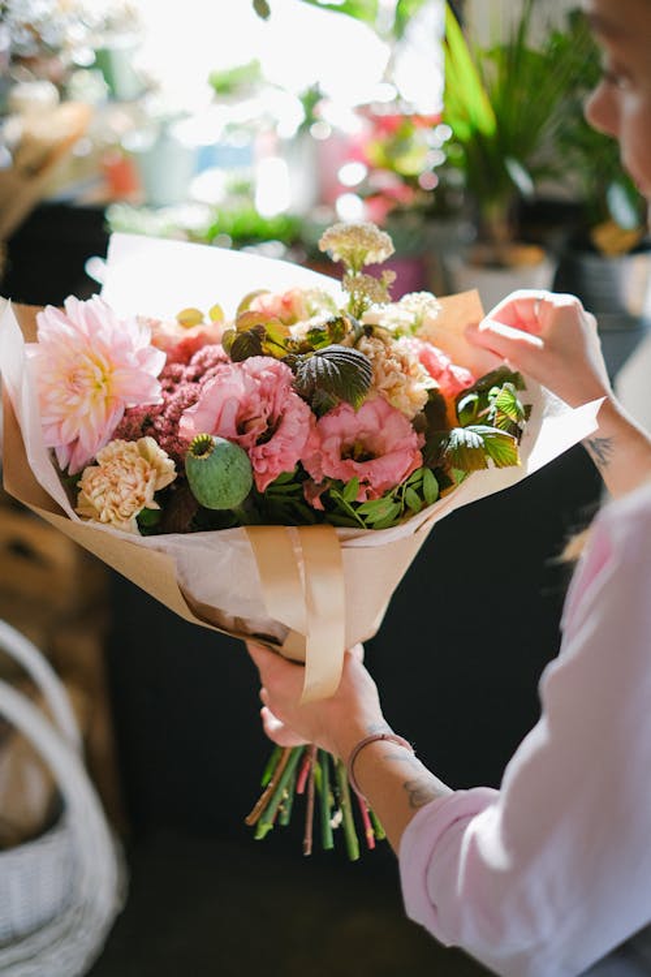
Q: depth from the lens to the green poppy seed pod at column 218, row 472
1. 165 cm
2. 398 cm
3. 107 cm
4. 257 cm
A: 3
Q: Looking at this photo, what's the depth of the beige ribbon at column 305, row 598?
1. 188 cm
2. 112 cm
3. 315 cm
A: 2
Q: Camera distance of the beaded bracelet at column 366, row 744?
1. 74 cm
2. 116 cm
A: 2
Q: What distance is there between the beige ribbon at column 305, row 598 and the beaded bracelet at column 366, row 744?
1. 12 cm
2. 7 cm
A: 1
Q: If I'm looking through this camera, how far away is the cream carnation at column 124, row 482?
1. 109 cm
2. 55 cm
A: 1
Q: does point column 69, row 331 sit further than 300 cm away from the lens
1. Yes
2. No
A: 2
